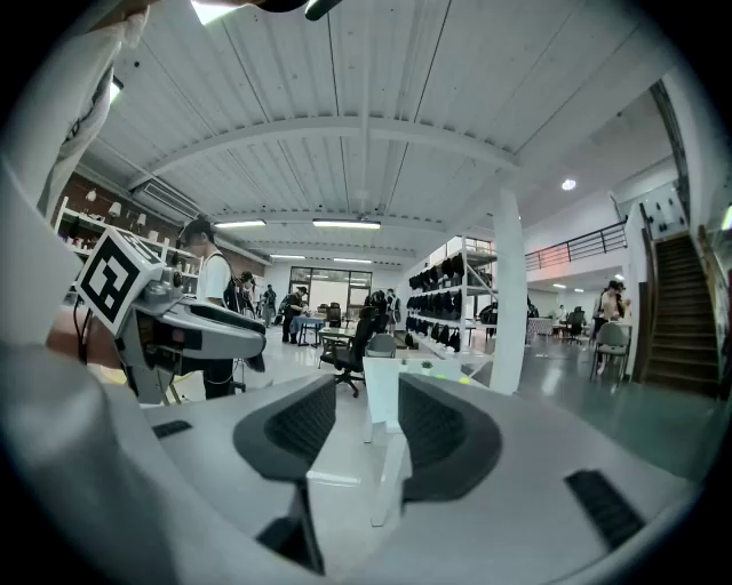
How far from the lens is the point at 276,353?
10.530ft

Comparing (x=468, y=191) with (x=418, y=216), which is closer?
(x=468, y=191)

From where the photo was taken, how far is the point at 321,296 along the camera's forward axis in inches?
184.62

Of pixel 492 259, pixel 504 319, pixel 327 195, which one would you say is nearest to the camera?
pixel 504 319

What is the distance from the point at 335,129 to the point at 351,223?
1.636 metres

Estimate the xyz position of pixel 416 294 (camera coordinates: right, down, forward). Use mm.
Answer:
(1034, 98, 3402)

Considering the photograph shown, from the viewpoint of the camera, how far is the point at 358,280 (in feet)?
15.977

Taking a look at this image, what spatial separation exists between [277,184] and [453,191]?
8.841 feet

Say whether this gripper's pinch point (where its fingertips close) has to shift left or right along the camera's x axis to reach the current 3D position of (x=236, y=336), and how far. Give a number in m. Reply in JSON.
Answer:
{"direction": "left", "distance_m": 0.109}

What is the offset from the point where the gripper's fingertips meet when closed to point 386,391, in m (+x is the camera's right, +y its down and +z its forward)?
(0.104, 0.439, 0.649)

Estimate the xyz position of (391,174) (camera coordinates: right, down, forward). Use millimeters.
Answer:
(348, -1546, 2047)

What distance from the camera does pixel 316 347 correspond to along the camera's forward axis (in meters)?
3.949

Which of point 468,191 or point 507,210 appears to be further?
point 468,191

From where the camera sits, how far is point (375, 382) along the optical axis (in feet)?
2.806

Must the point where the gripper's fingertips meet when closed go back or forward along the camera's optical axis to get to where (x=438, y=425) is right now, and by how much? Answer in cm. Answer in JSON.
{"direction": "back", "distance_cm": 3.7}

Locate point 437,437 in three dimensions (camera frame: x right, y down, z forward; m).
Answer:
(0.037, 0.076, 0.068)

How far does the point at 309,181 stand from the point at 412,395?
9.409ft

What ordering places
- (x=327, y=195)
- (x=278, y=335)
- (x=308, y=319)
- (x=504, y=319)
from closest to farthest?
(x=504, y=319) → (x=327, y=195) → (x=308, y=319) → (x=278, y=335)

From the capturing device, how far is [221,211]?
2923 mm

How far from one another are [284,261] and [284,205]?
2.249m

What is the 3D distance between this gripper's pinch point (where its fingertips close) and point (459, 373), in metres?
1.179

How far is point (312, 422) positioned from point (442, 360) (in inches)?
56.50

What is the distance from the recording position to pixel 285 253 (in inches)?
178.51

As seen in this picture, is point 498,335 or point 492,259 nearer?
point 498,335

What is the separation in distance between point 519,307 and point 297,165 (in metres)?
3.158

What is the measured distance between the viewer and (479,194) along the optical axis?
1997mm

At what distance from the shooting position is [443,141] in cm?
121.9
